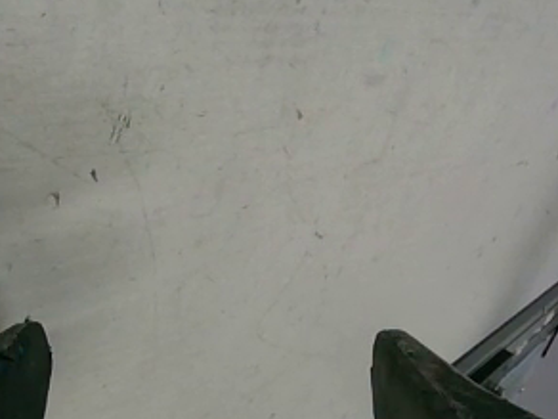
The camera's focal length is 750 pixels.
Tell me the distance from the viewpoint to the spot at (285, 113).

20.1 centimetres.

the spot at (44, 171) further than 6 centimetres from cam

Yes.

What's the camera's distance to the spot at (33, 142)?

13.7 centimetres.

